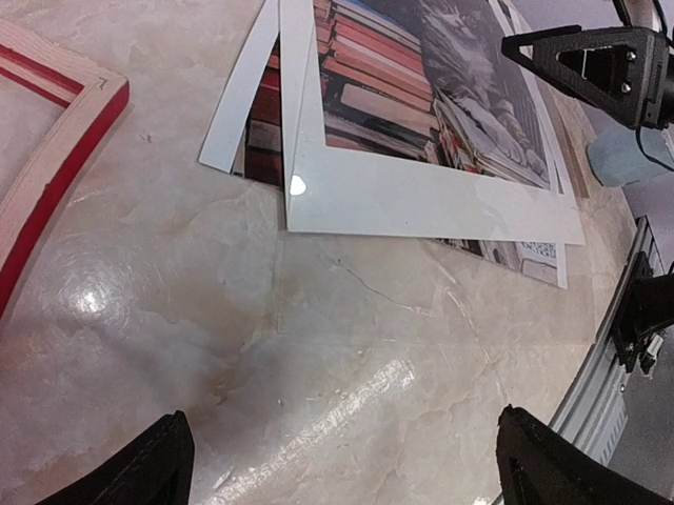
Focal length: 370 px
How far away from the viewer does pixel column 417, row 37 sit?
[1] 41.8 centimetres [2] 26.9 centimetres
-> 2
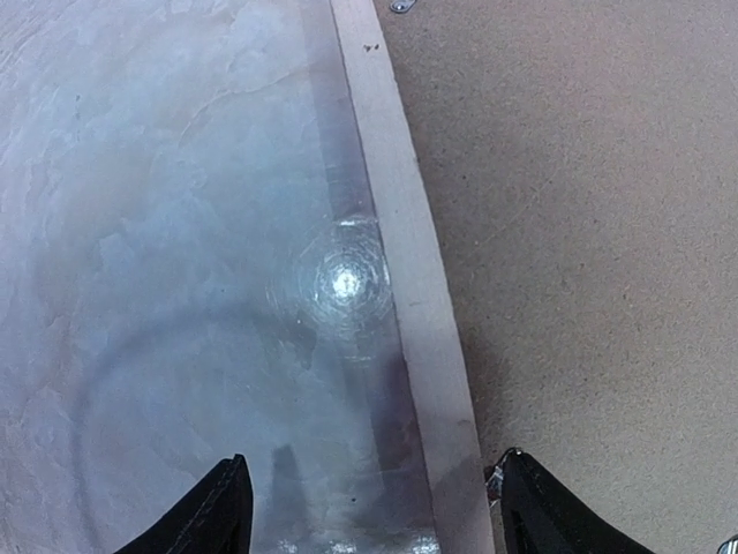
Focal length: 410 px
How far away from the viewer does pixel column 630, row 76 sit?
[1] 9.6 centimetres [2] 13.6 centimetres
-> 2
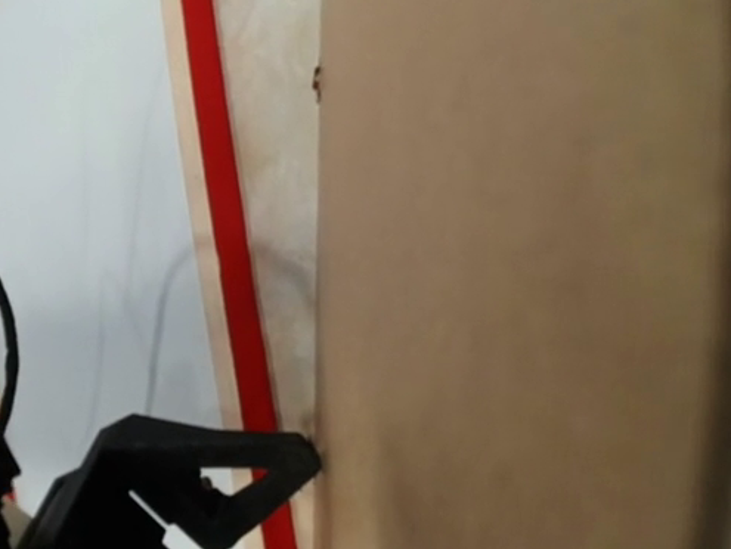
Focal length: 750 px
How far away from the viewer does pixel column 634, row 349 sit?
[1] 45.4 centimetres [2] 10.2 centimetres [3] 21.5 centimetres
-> 3
